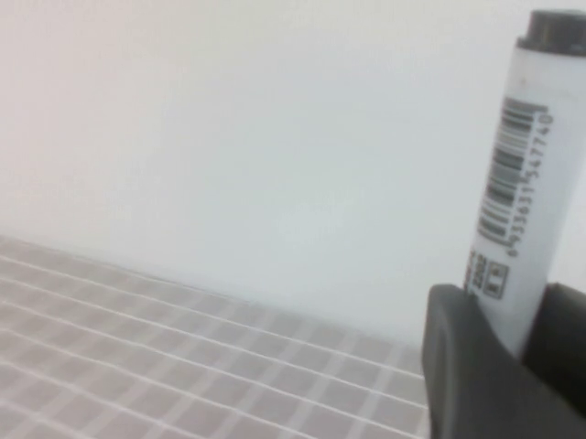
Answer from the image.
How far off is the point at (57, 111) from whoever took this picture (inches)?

~26.7 in

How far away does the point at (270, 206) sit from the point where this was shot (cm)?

~60.3 cm

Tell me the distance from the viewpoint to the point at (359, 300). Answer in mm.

~598 mm

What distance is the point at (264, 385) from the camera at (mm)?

~515 mm

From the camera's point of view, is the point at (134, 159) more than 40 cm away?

Yep

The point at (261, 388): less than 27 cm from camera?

Nope

